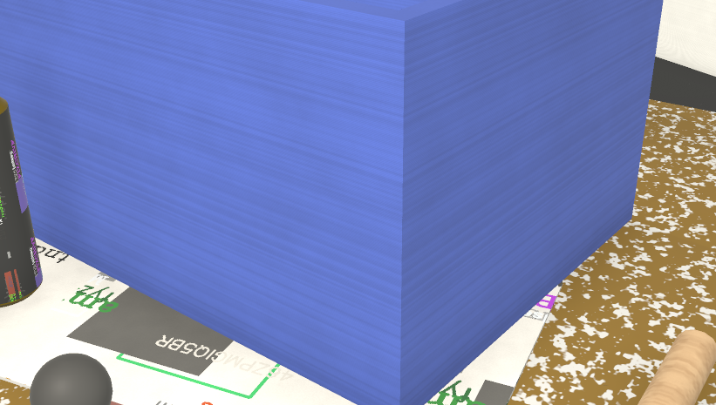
The estimated depth of the surface at (563, 160) from the camera is 54.3 cm.
The image puts the surface at (167, 119) at a depth of 50.3 cm.
The straight-line distance between the surface at (169, 77) and the surface at (399, 302) is 18.0 cm.
The surface at (265, 323) is at a depth of 51.4 cm.
